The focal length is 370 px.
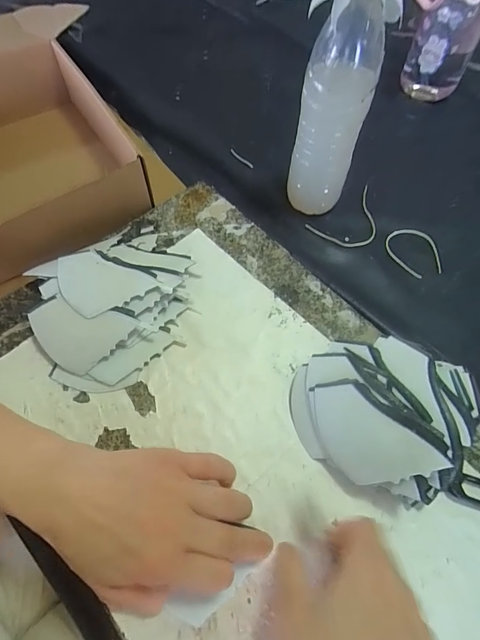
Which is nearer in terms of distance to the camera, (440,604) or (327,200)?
(440,604)

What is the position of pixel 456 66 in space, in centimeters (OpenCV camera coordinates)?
(30.6, -36.0, 53.0)

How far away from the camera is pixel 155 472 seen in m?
0.236

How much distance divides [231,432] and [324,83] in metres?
0.312

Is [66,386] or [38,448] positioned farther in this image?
[66,386]

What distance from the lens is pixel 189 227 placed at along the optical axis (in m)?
0.403

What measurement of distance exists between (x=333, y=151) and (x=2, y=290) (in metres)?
0.371

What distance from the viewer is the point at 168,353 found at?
0.333 m

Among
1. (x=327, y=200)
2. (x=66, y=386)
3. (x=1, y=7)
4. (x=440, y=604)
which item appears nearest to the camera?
(x=440, y=604)

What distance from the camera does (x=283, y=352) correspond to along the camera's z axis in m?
0.338

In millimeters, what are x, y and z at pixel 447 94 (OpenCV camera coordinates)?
(310, -340, 563)

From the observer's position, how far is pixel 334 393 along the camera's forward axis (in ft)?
0.949

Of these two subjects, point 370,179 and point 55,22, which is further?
point 55,22

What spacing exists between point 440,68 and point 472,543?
0.593m

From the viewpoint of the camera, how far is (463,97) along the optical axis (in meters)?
0.565

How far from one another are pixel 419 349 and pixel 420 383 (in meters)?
0.030

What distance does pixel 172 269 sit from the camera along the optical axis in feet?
1.135

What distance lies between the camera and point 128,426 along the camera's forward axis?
304mm

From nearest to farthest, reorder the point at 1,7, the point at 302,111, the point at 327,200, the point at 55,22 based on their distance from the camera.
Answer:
the point at 302,111 → the point at 327,200 → the point at 55,22 → the point at 1,7

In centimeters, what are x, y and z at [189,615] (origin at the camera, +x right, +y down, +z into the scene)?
(-3.4, 19.5, 25.0)

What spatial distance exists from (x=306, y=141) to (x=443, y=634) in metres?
0.412

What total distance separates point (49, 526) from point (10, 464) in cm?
4.5

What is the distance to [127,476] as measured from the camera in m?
0.232
